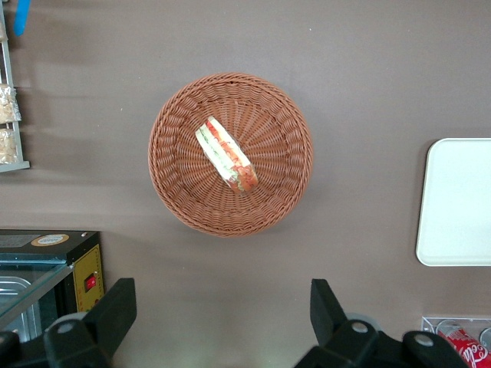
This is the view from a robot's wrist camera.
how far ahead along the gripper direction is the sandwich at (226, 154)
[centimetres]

32.8 centimetres.

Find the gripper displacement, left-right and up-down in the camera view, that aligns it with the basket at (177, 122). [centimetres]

Left 11.5 centimetres, then up 10.8 centimetres.

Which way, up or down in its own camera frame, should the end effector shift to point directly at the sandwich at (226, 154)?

Up.

